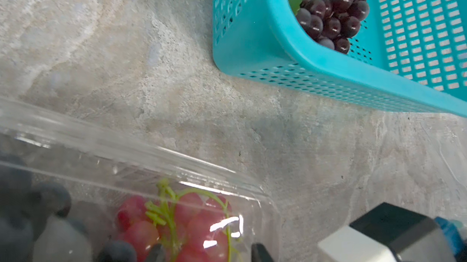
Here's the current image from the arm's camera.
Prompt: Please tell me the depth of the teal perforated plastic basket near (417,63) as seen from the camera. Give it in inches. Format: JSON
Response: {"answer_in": 13.0}

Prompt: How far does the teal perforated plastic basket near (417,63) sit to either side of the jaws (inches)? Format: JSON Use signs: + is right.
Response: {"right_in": 10.7}

